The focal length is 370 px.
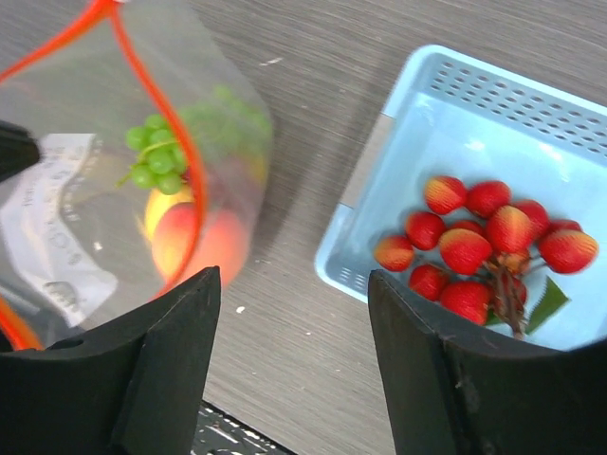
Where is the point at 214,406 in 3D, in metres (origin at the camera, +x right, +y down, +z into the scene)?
(-0.095, 0.199, 0.422)

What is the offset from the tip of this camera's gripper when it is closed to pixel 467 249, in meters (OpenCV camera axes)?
(0.139, -0.003, 0.152)

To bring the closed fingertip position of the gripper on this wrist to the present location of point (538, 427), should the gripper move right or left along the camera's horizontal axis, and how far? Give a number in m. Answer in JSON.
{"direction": "right", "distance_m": 0.035}

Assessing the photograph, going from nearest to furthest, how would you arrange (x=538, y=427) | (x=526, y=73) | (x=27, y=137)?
(x=538, y=427), (x=27, y=137), (x=526, y=73)

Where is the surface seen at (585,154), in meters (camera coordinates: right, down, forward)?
(0.265, -0.071, 0.339)

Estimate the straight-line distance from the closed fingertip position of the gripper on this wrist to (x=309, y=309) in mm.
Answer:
258

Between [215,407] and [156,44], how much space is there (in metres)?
0.417

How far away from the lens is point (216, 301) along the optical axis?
0.481 feet

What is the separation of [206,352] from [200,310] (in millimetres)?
18

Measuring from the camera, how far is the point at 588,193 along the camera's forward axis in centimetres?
34.6

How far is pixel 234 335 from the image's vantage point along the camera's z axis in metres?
0.415

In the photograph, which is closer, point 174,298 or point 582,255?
point 174,298

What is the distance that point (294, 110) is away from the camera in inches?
15.48

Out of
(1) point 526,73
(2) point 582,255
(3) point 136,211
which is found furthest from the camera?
(3) point 136,211

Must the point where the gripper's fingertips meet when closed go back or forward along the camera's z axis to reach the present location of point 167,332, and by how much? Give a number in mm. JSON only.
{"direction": "back", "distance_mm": 59}

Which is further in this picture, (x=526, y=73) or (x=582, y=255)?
(x=526, y=73)

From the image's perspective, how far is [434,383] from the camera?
7.9 cm

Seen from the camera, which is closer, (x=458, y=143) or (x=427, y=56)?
(x=427, y=56)

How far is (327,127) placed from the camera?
388 millimetres

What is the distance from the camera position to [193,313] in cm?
11.3

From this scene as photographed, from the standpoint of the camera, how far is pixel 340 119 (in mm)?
386

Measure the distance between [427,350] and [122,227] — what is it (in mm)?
421

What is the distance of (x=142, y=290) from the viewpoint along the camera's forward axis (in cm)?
43.0

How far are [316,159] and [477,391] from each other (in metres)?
0.347

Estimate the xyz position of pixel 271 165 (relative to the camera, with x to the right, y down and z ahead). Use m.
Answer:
(-0.029, -0.071, 0.400)

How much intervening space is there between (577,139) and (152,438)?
15.16 inches

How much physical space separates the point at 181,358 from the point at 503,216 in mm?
285
